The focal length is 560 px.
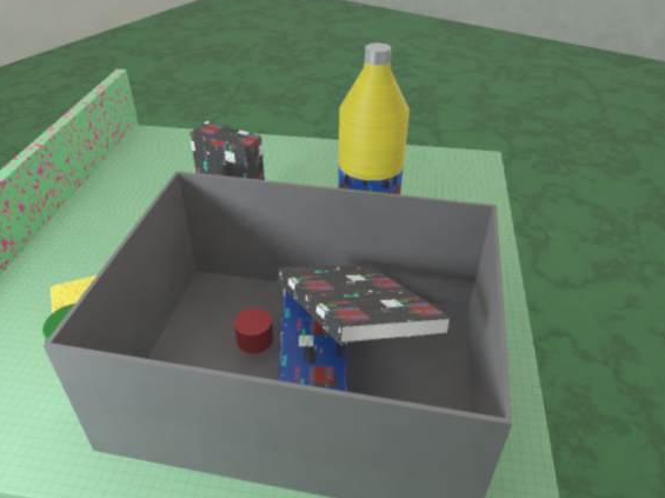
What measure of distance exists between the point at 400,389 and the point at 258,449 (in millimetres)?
202

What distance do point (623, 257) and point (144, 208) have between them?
60.40 inches

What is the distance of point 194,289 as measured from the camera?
78.6 centimetres

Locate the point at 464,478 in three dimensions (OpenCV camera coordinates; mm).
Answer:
(115, 201, 491)

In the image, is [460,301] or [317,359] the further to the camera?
[460,301]

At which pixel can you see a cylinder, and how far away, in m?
(253, 330), 0.681 m

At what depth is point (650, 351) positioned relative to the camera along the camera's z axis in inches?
59.74

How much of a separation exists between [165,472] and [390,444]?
252 mm

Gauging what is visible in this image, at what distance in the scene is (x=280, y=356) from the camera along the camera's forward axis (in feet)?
1.963

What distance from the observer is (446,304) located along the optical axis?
0.766 metres

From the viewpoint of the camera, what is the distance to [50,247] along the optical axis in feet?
2.816

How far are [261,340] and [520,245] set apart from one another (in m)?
1.380

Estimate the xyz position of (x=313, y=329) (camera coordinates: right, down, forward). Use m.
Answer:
(-0.021, 0.090, 0.629)

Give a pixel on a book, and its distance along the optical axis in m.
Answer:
[361, 304], 0.569 m

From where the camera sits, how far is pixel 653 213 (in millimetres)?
2011

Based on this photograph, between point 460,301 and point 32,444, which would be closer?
point 32,444

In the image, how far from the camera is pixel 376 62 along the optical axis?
0.660m

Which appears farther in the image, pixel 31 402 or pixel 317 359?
pixel 31 402

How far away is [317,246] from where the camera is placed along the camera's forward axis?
744 mm
